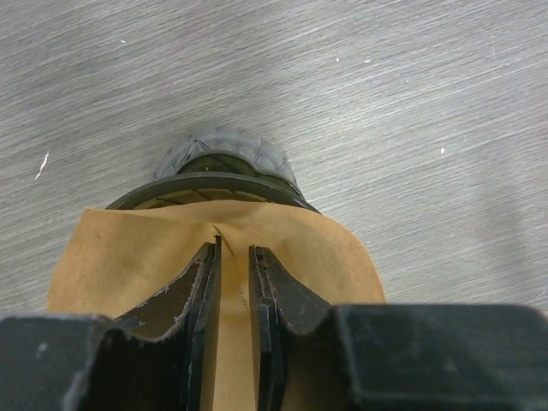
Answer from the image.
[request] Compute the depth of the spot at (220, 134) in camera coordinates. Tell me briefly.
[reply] It's roughly 11in from the lens.
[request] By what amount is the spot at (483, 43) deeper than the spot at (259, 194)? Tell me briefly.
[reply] 6in.
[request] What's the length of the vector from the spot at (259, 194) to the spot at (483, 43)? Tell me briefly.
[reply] Somewhere around 10in.
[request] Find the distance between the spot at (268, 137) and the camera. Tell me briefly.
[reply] Around 11in.
